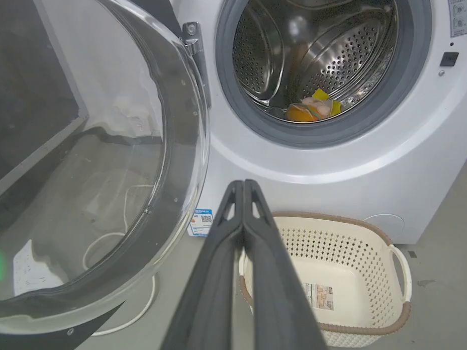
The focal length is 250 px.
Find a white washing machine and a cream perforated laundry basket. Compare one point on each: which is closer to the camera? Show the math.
White washing machine: pixel (365, 164), depth ≈ 51.4 cm
Cream perforated laundry basket: pixel (341, 250), depth ≈ 60.8 cm
Depths: 51.4 < 60.8
Closer to the camera: white washing machine
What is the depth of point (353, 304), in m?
0.556
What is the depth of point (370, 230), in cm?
54.1
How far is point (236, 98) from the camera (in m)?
0.460
